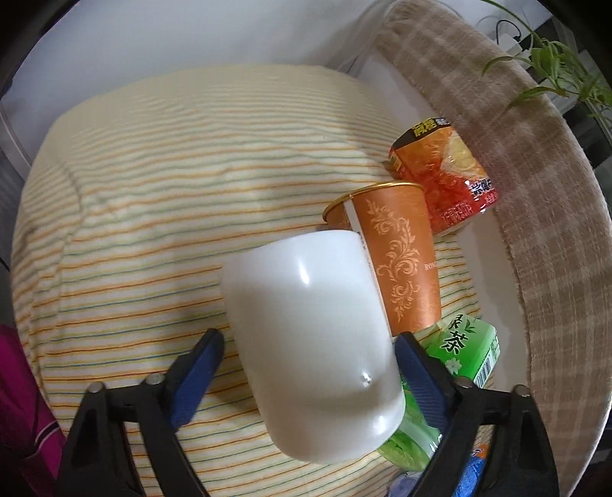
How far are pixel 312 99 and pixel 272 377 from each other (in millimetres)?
232

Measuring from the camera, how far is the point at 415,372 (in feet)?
0.27

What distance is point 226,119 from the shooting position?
0.15 m

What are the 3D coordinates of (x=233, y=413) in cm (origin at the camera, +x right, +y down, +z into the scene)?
(-4.3, 8.7, 11.1)

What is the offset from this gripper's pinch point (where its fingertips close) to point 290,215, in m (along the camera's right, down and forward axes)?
(-0.013, -0.067, 0.023)

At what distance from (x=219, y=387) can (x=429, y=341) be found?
0.475 feet

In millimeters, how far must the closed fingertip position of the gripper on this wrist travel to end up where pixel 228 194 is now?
97

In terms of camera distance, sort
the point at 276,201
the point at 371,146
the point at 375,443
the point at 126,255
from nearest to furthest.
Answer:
the point at 375,443 < the point at 126,255 < the point at 276,201 < the point at 371,146

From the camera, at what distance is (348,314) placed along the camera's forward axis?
8.2 cm

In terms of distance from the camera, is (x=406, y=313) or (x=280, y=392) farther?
(x=406, y=313)

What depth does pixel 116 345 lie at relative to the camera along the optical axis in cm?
9.5

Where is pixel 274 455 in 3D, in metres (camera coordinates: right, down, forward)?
(-0.022, 0.121, 0.110)

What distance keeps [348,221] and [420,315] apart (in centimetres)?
6.6

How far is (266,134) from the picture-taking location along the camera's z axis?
0.16 m

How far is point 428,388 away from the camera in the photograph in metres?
0.07

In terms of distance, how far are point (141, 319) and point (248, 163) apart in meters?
0.12

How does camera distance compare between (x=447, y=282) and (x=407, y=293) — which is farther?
(x=447, y=282)

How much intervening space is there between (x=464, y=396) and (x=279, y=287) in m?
0.08

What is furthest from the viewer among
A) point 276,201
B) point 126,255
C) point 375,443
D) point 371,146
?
point 371,146

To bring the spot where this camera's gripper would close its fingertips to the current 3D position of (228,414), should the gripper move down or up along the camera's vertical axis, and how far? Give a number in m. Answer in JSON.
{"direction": "down", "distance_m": 0.051}

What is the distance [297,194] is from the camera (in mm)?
158

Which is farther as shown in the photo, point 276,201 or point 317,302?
point 276,201

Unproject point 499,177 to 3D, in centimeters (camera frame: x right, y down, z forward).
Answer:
(19.4, -8.6, 16.9)

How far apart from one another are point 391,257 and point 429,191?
0.10 meters

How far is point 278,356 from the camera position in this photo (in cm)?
7.9

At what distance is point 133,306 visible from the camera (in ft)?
0.34

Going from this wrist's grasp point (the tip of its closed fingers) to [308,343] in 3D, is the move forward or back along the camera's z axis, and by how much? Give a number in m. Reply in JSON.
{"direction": "back", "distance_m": 0.052}
